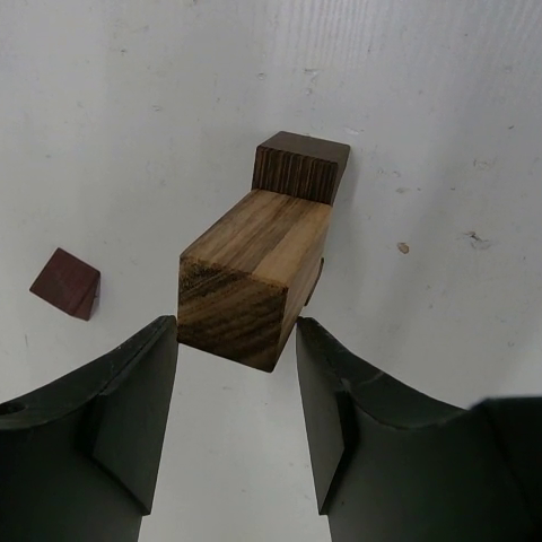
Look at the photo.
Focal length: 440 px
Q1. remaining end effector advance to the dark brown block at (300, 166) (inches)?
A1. ~1.7in

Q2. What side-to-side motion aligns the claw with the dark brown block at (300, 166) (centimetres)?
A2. 2.3cm to the right

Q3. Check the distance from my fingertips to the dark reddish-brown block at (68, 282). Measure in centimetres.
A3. ~13.7cm

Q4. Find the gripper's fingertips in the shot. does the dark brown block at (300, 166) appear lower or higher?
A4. higher

